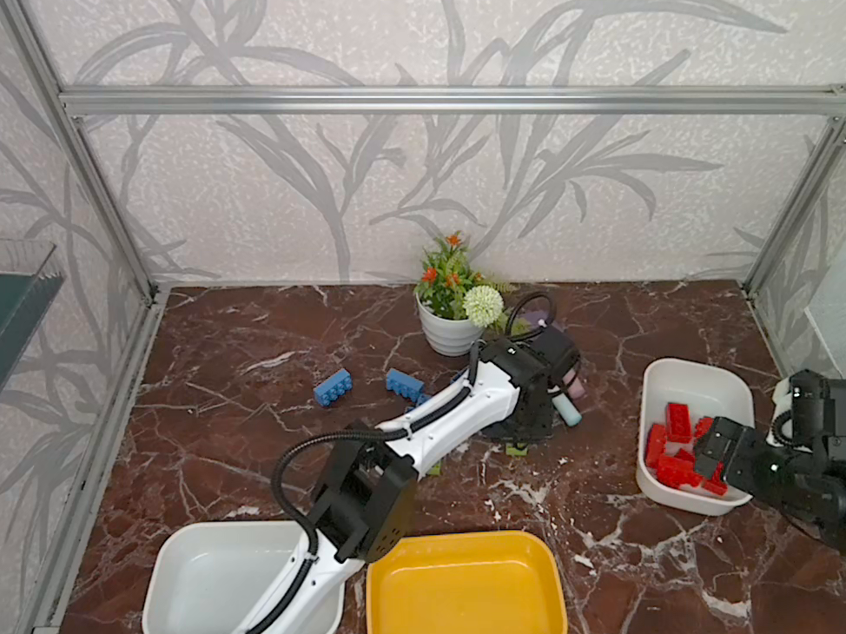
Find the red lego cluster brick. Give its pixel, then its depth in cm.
(657, 433), 103.5 cm
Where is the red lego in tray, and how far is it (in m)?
(677, 426), 1.004 m
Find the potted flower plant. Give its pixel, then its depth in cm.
(452, 297), 102.0 cm
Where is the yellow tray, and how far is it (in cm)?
(459, 600), 84.6 cm
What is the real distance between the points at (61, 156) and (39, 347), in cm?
30.2
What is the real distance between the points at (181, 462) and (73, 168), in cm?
50.0
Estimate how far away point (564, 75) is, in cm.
95.8
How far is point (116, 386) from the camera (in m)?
1.142
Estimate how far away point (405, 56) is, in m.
0.931
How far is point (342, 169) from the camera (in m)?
1.080
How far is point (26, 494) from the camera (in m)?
0.913
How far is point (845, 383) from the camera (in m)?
0.551
